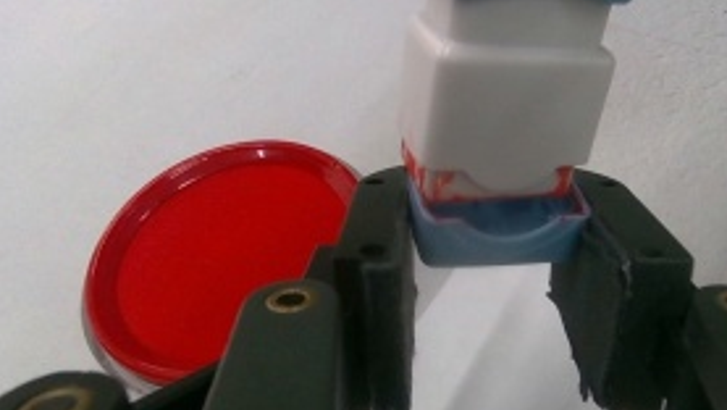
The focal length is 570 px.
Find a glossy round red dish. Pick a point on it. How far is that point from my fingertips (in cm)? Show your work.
Where the fingertips would meet: pixel (471, 246), depth ≈ 10.8 cm
Glossy round red dish: pixel (219, 229), depth ≈ 15.4 cm
Forward = object depth − fingertip depth = 15.4 − 10.8 = 4.6 cm
Right of the fingertips ≈ -6.6 cm
Down from the fingertips ≈ -0.7 cm
Distance = √(forward² + right² + down²) = √(4.6² + (-6.6)² + (-0.7)²) = 8.1 cm
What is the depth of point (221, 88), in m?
0.21
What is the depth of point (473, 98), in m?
0.08
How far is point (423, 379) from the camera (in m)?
0.14
